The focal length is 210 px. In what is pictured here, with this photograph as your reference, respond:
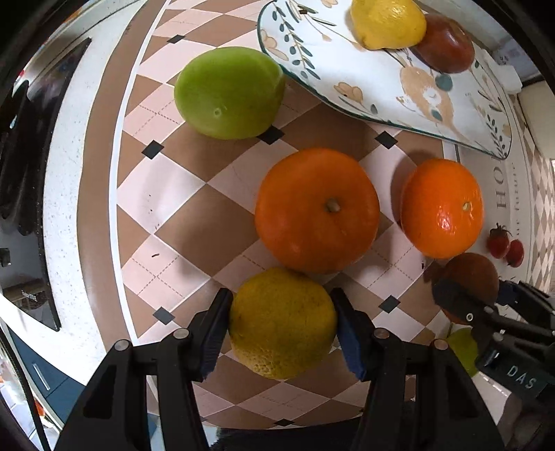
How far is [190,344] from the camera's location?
69 mm

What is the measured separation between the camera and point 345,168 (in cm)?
8.5

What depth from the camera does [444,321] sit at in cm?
14.2

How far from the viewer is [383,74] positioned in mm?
116

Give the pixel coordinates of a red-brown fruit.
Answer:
[447, 45]

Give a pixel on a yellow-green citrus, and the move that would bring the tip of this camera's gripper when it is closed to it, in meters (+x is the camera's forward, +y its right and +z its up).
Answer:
[281,323], offset (-0.047, 0.001, -0.002)

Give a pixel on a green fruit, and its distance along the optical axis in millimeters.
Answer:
(229, 93), 79 millimeters

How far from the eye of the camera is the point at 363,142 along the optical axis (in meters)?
0.127

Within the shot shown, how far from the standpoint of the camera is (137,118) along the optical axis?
0.119 meters

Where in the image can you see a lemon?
(388, 22)

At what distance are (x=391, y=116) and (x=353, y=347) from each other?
135 millimetres

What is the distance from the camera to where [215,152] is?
0.407 feet

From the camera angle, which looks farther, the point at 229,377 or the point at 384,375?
the point at 229,377

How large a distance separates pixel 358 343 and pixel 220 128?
114 mm

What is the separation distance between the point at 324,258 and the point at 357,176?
3.9 centimetres

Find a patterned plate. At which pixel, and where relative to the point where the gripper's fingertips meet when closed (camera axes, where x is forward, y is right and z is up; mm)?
(364,79), offset (-15, 62, 149)

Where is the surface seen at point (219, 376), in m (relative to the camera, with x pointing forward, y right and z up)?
(0.136, -0.047, -0.111)

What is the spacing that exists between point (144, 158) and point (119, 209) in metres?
0.041

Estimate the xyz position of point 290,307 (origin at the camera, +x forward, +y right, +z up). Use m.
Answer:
(0.088, 0.005, -0.031)

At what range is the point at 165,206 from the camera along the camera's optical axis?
125 millimetres

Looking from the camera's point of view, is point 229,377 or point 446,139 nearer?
point 446,139

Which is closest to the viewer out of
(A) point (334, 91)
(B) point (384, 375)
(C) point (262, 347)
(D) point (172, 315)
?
(B) point (384, 375)

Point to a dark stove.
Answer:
(21,173)
